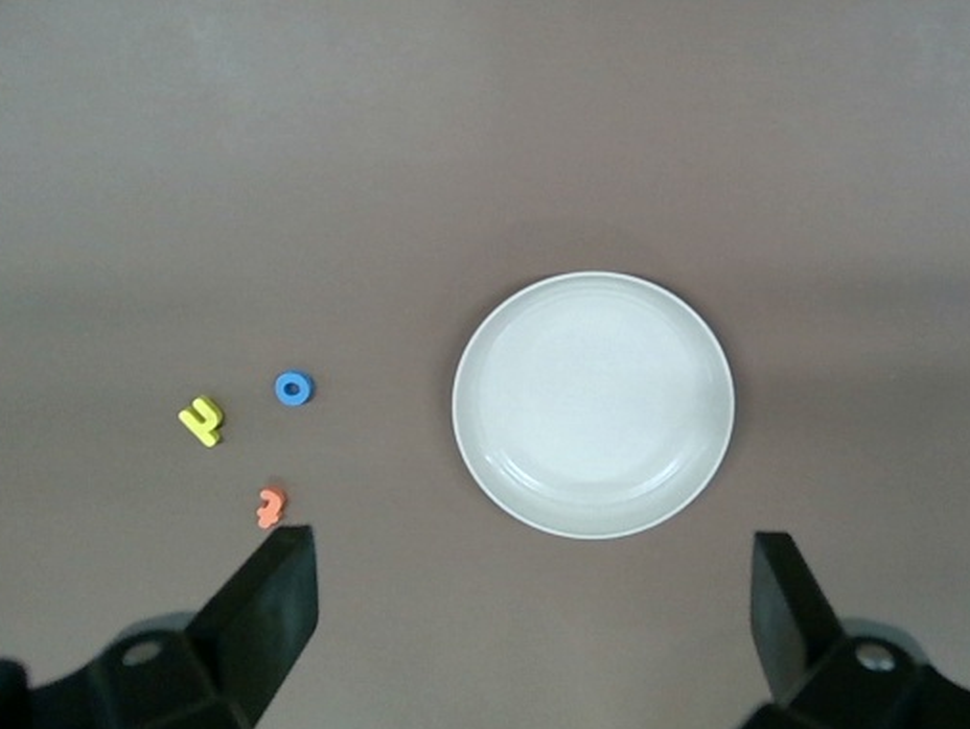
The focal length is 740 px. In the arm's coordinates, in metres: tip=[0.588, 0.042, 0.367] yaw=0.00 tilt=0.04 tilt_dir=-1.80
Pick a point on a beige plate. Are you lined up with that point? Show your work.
Beige plate: at (595, 407)
Where the gripper would land: (573, 282)
Offset right in the image ≈ 0.014 m
Offset up in the image ≈ -0.095 m
Image right, in the arm's axes = (cos(yaw), sin(yaw)) = (cos(0.00), sin(0.00)) = (1.000, 0.000)
Image up, in the arm's axes = (-sin(yaw), cos(yaw)) = (0.000, 1.000)
Move = offset right * image right + offset up * image up = 0.014 * (1.000, 0.000) + (-0.095) * (0.000, 1.000) = (0.014, -0.095) m
Target = tip + move = (0.588, 0.042) + (0.014, -0.095) = (0.602, -0.053) m
Length of the move = sqrt(0.014^2 + (-0.095)^2) = 0.096 m
Lined up (within 0.02 m)? 0.096 >= 0.02, so no
